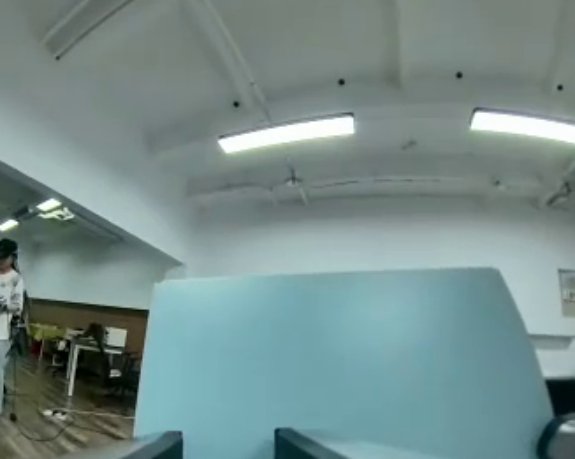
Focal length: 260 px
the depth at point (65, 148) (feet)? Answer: 6.4 ft
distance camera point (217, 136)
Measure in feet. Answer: 9.1 ft
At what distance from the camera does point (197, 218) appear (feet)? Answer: 12.7 ft
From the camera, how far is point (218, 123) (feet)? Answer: 9.4 ft
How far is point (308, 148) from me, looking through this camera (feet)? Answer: 10.3 ft
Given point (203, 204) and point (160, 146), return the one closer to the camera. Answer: point (160, 146)
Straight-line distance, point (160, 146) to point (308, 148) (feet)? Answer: 5.6 ft
